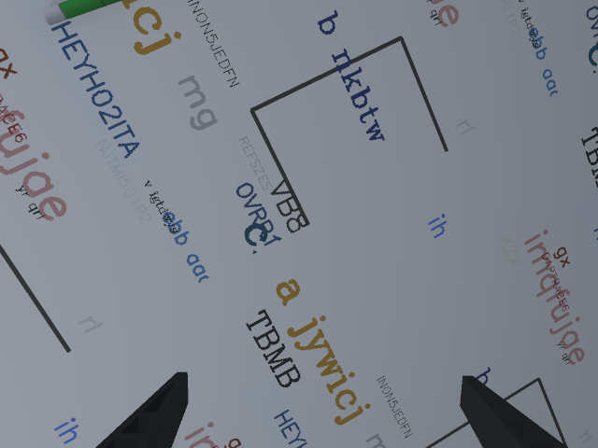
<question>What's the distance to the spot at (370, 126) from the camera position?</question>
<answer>34.0 centimeters</answer>
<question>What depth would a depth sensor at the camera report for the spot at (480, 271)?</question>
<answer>37.6 centimeters</answer>
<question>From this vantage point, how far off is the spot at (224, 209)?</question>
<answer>32.5 centimeters</answer>
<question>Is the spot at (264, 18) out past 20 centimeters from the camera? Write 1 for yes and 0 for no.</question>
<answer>1</answer>
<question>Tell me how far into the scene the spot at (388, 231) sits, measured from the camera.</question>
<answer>35.4 centimeters</answer>
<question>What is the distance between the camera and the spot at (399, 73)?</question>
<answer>33.9 centimeters</answer>
